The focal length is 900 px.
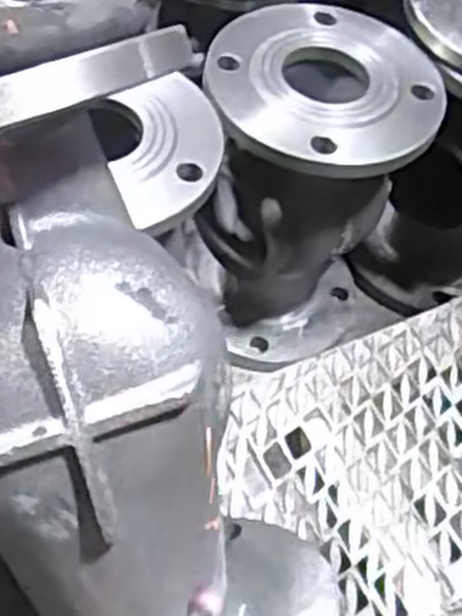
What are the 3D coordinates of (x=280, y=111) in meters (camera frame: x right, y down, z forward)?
(0.037, -0.146, 0.667)

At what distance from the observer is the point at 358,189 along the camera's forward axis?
72.0cm

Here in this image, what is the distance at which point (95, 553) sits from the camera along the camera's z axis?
348 mm

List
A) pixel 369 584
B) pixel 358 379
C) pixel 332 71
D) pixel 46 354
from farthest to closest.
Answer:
pixel 332 71, pixel 358 379, pixel 369 584, pixel 46 354

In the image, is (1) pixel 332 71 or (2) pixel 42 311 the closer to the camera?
(2) pixel 42 311

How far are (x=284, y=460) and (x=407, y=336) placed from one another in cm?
13.2

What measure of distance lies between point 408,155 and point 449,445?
0.654 ft

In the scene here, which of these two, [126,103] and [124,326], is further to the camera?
[126,103]

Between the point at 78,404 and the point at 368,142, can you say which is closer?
the point at 78,404

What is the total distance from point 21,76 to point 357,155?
393 millimetres

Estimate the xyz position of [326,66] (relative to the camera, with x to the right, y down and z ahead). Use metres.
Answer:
(0.074, -0.190, 0.708)

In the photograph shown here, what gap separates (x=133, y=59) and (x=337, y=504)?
350 mm

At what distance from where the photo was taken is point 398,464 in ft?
1.960

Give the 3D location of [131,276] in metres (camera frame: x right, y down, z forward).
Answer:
(-0.038, -0.012, 0.338)

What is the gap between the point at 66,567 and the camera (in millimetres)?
352

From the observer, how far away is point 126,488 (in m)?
0.341

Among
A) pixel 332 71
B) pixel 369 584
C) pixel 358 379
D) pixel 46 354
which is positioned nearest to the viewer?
pixel 46 354

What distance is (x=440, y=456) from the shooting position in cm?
60.7

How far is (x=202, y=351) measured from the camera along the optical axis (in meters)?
0.346

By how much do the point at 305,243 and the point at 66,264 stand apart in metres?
0.423

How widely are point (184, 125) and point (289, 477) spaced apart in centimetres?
25.2

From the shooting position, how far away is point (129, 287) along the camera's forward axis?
0.336 metres

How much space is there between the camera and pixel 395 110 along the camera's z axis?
66.8cm
